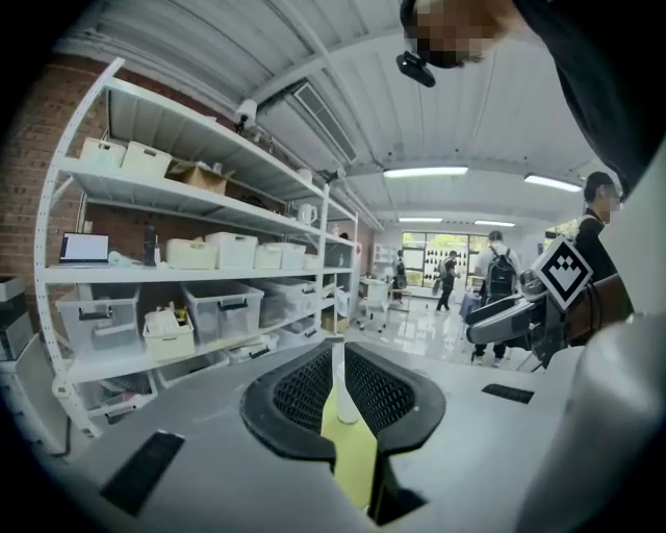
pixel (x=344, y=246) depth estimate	2.68m.
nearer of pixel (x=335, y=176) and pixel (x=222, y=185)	Pixel (x=222, y=185).
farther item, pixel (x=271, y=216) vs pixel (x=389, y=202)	Pixel (x=389, y=202).
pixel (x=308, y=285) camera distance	1.40m.
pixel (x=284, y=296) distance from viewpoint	1.21m.
